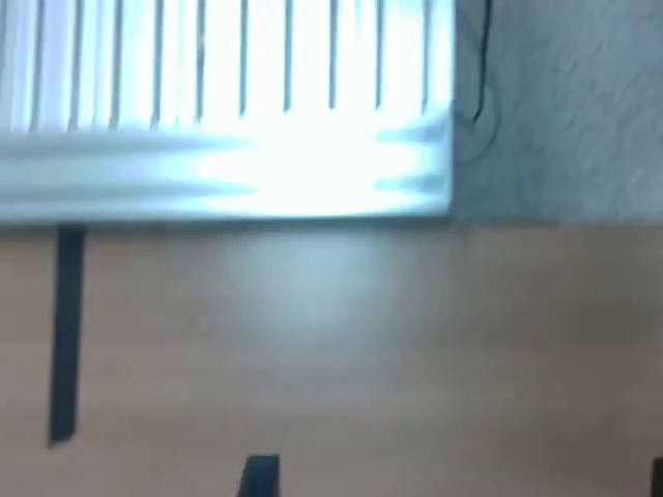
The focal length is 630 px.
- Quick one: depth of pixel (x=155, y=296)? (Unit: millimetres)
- Approximately 483 millimetres.
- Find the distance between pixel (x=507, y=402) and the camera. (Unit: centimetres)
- About 43.2 centimetres from the camera.
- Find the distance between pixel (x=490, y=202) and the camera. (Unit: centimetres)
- Its depth is about 118.4 centimetres.
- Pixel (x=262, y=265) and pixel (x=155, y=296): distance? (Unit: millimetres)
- Estimated: 86 millimetres.
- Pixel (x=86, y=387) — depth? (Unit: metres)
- Close to 0.486 metres.
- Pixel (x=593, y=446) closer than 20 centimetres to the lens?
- No.
